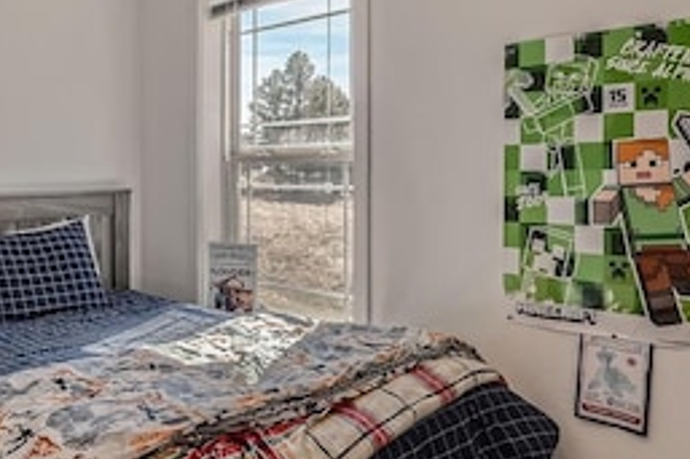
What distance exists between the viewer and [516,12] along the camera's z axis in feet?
8.07

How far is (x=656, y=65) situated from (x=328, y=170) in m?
1.23

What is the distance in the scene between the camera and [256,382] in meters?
1.90

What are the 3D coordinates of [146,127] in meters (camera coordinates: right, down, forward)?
(-0.96, -0.49, 3.59)

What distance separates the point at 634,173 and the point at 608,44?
36 centimetres

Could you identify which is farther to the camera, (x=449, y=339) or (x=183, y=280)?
(x=183, y=280)

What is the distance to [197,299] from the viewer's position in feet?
11.1

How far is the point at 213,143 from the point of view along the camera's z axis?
11.1 ft

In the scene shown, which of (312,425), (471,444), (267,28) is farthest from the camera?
(267,28)

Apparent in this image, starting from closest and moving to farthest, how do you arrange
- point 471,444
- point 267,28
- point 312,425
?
point 312,425
point 471,444
point 267,28

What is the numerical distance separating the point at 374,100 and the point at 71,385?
1494mm

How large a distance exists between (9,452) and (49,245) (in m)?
1.54

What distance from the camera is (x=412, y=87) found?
8.83 ft

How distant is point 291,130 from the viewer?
317cm

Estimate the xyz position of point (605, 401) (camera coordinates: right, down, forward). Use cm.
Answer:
(70, 47, 239)

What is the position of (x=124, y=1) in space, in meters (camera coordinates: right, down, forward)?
(-1.05, -1.09, 3.50)

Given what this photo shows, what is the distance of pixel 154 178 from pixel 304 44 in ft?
3.33

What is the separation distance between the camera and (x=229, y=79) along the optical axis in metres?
3.37

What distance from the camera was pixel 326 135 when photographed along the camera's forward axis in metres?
3.05

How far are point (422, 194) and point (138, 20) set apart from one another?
5.77 ft

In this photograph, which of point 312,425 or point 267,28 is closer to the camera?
point 312,425

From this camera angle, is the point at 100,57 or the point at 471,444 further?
the point at 100,57

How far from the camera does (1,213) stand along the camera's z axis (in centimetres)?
302
